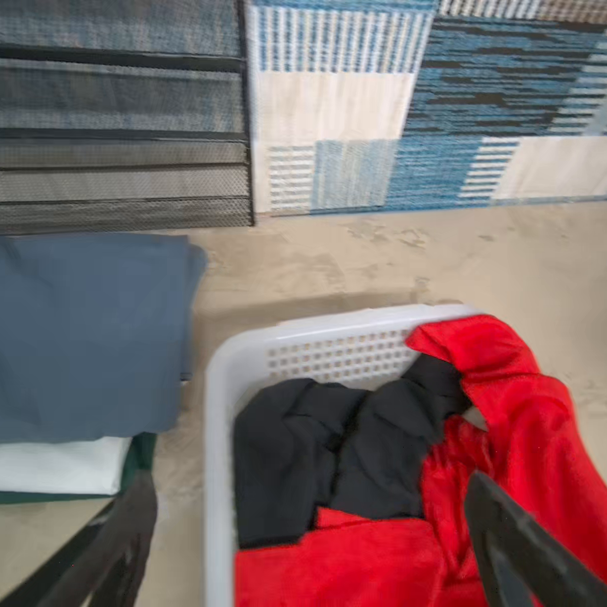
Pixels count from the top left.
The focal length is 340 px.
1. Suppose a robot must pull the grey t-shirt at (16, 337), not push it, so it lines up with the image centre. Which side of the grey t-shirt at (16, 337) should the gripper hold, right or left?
right
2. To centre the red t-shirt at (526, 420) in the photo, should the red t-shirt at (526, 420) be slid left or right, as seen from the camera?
left
